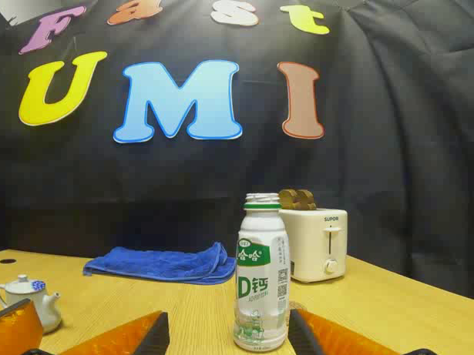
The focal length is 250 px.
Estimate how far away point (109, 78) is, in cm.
60.2
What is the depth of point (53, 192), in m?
0.599
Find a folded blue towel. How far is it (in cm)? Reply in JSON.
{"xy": [162, 265], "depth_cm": 52.4}
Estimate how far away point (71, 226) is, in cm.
62.2
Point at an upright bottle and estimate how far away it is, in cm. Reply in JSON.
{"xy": [262, 280], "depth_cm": 23.7}
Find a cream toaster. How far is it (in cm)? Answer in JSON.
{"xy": [318, 243], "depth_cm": 46.1}
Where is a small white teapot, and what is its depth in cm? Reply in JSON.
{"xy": [50, 314], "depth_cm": 23.5}
